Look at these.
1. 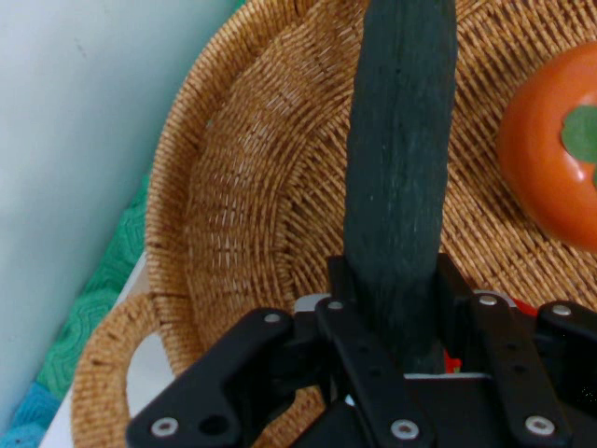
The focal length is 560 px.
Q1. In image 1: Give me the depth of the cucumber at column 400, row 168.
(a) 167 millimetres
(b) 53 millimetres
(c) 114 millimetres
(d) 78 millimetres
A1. (a) 167 millimetres

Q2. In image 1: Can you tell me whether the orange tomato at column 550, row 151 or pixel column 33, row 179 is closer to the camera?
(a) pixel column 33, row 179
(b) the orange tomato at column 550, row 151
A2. (b) the orange tomato at column 550, row 151

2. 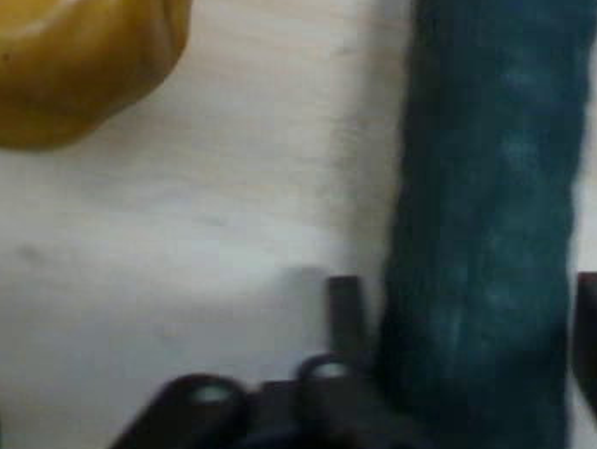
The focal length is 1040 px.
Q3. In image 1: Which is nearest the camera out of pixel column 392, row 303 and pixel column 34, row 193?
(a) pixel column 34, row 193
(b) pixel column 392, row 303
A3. (b) pixel column 392, row 303

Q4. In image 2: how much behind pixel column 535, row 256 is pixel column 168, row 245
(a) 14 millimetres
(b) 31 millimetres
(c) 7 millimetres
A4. (b) 31 millimetres

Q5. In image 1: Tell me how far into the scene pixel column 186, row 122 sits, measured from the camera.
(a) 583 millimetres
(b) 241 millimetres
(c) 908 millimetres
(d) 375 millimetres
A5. (b) 241 millimetres

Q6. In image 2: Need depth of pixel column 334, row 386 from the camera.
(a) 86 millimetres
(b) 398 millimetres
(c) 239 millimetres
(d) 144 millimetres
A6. (d) 144 millimetres

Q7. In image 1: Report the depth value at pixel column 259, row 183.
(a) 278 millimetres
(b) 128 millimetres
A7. (a) 278 millimetres

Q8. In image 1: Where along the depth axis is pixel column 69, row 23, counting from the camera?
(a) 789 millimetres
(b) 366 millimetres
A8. (b) 366 millimetres

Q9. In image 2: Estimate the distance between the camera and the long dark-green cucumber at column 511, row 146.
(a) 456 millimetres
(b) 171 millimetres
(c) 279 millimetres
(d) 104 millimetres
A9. (b) 171 millimetres

